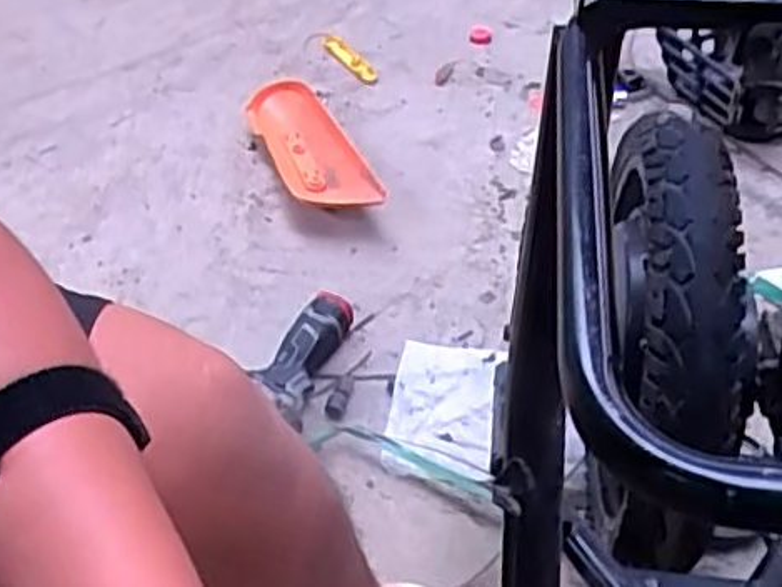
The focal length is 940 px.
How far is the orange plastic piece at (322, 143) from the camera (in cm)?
130.0
